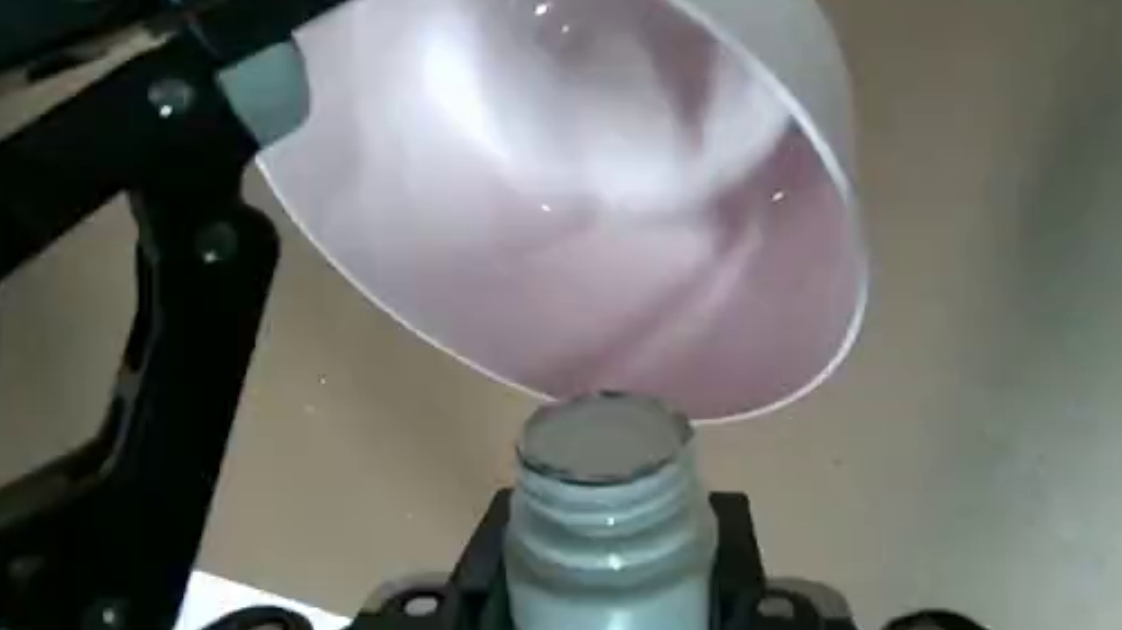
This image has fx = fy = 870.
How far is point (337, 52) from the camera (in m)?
0.173
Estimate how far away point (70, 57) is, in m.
0.110
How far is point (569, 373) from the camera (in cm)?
20.3
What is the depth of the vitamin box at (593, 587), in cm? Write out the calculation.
True span ≈ 2.8 cm
Endpoints: (507, 587), (711, 587)
Apparent span = 711 - 507 = 204 px
Distance = focal length * true span / apparent span = 870 * 2.8 / 204 = 11.9 cm
